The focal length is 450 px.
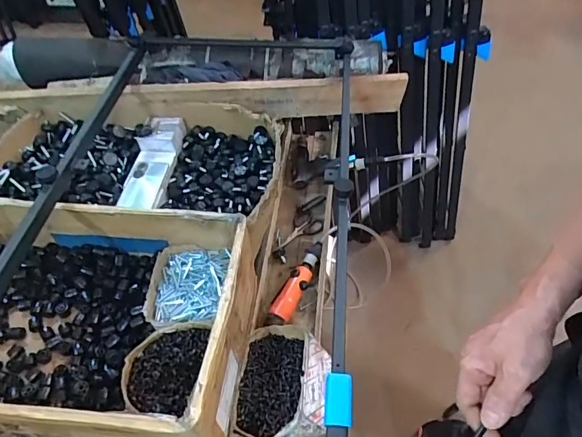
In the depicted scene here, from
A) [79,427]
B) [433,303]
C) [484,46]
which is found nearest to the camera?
[79,427]

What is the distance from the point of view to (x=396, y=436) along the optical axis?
1.353m

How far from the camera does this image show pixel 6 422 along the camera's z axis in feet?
1.848

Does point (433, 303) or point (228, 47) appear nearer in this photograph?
point (228, 47)

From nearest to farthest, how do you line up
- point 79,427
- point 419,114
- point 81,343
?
point 79,427, point 81,343, point 419,114

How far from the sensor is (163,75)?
1.092 metres

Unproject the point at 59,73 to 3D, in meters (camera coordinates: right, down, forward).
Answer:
(-0.606, -0.381, 1.194)

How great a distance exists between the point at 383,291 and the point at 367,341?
19.2cm

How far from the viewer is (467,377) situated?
463mm

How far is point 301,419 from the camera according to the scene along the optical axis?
632 mm

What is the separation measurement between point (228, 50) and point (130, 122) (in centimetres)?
29.2

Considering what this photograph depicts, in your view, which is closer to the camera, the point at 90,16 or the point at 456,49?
the point at 456,49

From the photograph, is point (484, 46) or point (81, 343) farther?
point (484, 46)

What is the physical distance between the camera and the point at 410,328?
1576 millimetres

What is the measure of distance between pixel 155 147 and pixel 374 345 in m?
0.983

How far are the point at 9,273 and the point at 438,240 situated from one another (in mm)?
1380

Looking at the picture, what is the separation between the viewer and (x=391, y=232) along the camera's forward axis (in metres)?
1.814

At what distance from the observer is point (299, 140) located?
1196 millimetres

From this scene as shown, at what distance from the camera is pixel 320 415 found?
664mm

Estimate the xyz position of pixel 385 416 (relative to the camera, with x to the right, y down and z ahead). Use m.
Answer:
(0.299, 0.622, 1.388)

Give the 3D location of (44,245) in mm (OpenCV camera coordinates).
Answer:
(-474, 52, 877)

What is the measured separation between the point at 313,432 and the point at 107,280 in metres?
0.462

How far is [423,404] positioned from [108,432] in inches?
44.83
